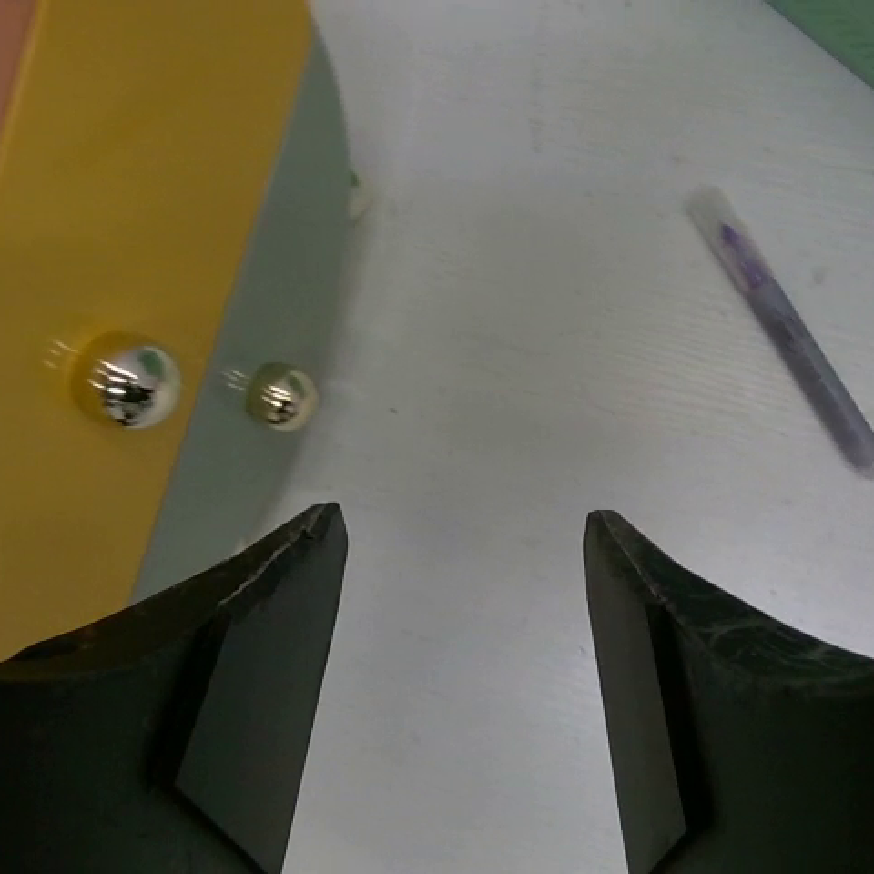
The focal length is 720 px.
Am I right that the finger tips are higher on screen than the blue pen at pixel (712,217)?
no
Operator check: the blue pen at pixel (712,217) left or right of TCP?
right
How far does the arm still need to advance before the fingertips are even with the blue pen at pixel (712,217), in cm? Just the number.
16
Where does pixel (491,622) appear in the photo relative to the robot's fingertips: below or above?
below
